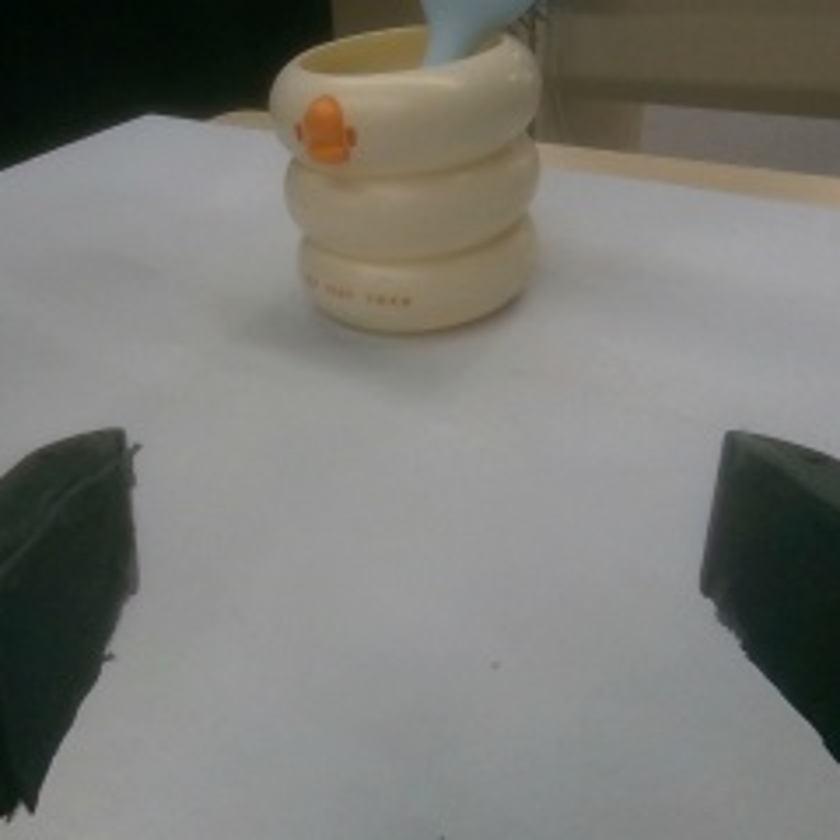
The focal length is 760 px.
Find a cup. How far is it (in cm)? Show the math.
Pixel: (411, 194)
Opposite edges: (288, 180), (533, 180)
Size in pixels = 533 - 288 = 245 px
True size ≈ 9.4 cm
Depth = focal length * true size / size in pixels = 760 * 9.4 / 245 = 29.2 cm
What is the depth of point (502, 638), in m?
0.191
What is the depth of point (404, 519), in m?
0.229
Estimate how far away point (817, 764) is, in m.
0.157
